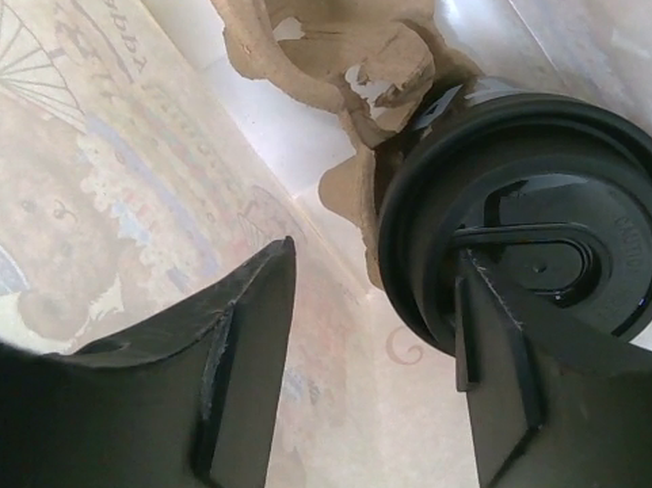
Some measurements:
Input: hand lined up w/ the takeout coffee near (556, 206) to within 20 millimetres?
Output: No
